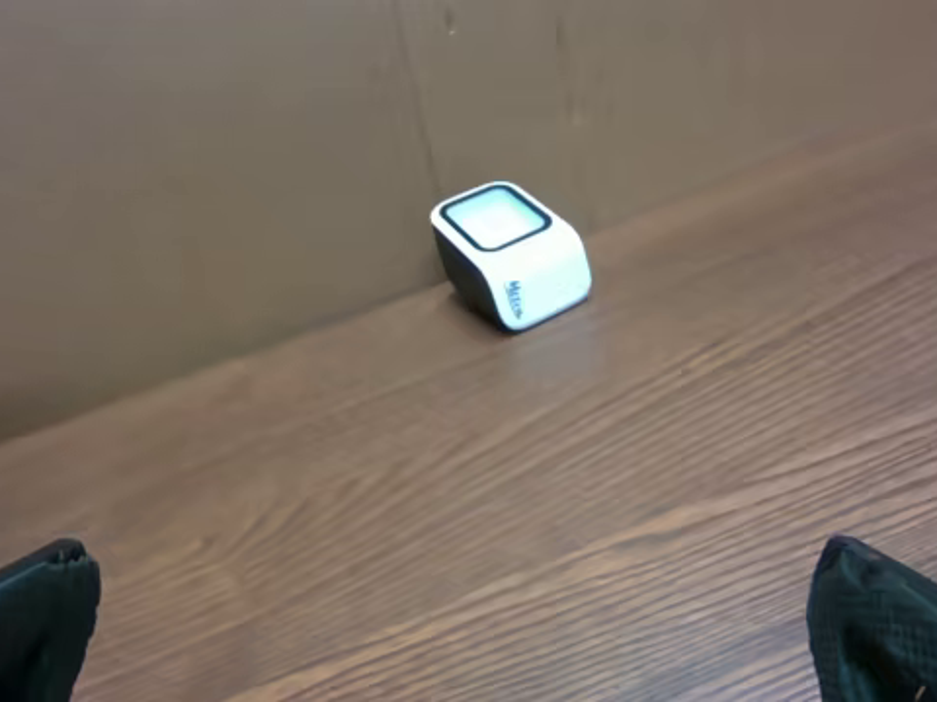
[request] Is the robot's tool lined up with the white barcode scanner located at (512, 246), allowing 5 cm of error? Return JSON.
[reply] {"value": false}
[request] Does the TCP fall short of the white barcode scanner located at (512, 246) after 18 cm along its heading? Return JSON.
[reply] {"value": true}
